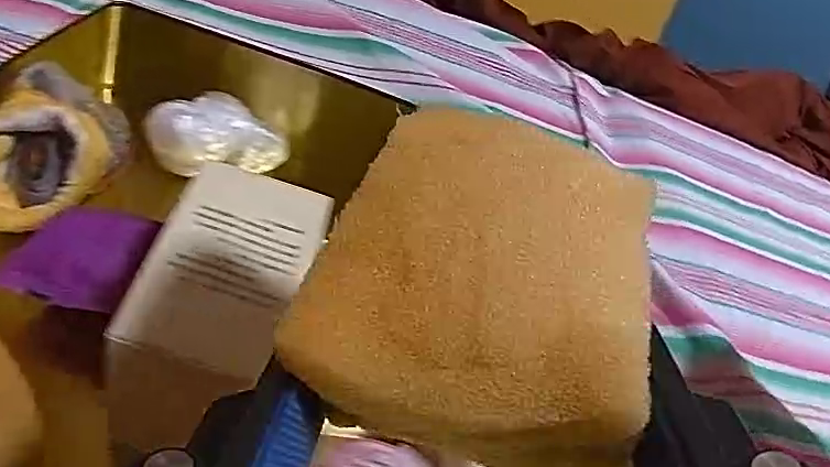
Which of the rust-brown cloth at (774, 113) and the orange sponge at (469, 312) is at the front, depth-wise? the orange sponge
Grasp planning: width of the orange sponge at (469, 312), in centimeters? 5.6 centimeters
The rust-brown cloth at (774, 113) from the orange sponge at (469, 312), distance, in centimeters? 75.1 centimeters
